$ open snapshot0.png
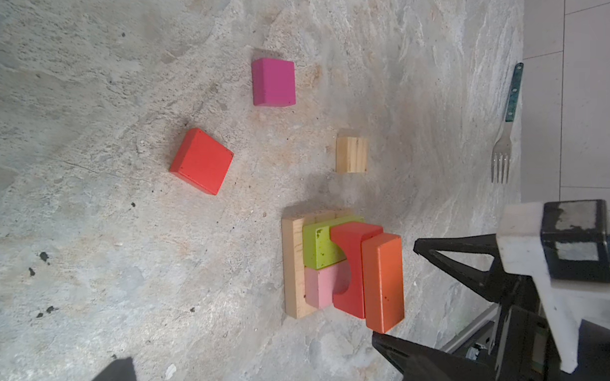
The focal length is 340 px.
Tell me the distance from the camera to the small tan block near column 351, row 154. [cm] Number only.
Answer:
30.7
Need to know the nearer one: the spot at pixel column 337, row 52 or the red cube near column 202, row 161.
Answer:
red cube near column 202, row 161
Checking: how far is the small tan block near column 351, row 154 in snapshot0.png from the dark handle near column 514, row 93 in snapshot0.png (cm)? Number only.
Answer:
46.5
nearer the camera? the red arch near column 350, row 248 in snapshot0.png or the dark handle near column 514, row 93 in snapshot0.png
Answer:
red arch
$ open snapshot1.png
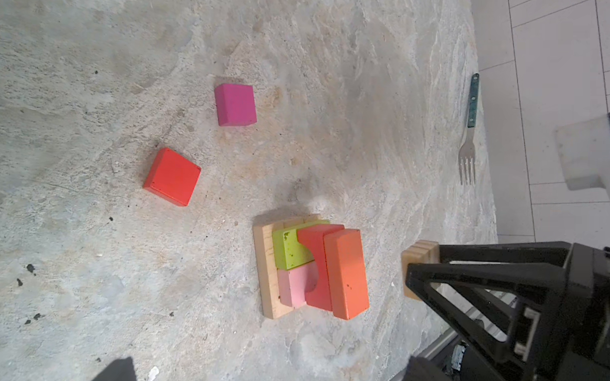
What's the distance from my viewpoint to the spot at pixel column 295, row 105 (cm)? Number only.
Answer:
33.7
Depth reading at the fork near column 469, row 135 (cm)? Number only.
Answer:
63.6
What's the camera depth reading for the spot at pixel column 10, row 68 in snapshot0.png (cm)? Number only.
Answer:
14.5
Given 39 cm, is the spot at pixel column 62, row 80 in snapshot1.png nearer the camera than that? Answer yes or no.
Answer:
yes
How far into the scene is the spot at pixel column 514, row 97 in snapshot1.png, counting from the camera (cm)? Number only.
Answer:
72.4
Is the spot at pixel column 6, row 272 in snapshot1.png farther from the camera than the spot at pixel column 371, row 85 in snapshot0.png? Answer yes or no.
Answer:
no
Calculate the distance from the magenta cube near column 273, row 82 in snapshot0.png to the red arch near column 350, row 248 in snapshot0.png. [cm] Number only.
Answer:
12.7
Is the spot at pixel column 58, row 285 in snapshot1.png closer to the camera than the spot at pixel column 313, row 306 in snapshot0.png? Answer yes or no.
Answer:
yes
